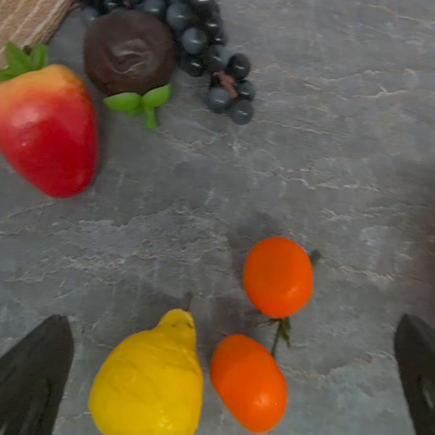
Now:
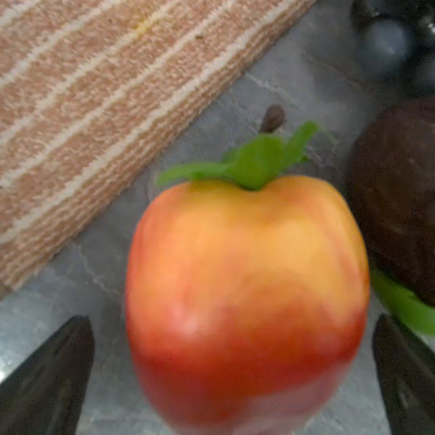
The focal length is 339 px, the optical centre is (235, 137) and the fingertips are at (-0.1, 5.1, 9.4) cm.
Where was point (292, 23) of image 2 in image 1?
[55, 28]
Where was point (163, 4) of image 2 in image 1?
out of view
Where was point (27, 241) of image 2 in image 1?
out of view
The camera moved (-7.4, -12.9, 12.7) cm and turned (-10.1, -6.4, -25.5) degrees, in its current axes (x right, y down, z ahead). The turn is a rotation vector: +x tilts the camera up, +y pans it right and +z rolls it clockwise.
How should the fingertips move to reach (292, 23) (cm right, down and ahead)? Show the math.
Match in image 1: (55, 28)
Lens distortion: small
Without the rotation = (55, 28) rotated by (10.1, 6.4, 25.5) degrees = (165, -99)
Disparity in x = 165 - 292 = -127 px
Pixels from centre = 165 - 235 = -70 px
Depth = (focal length * move right - pixels from centre * move ahead) / disparity = (339 * (-7.4) - (-70) * 12.7) / (-127) = (-2508.6 - (-889)) / (-127) = -1619.6 / (-127) = 12.8 cm
Right of the camera: about 2.2 cm
Down from the camera: about -4.0 cm
From the fingertips = (right, down, depth) - fingertips = (2.2, -4.0, 12.8) - (-0.1, 5.1, 9.4) = (2.3, -9.1, 3.4) cm
Between the fingers? no
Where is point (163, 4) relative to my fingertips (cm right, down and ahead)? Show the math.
Match in image 1: out of view, so can't triangulate
Depth by eye: about 11.1 cm
Right of the camera: about -2.3 cm
Down from the camera: about -4.1 cm
From the fingertips = (right, down, depth) - fingertips = (-2.3, -4.1, 11.1) - (-0.1, 5.1, 9.4) = (-2.2, -9.2, 1.7) cm
Between the fingers? no
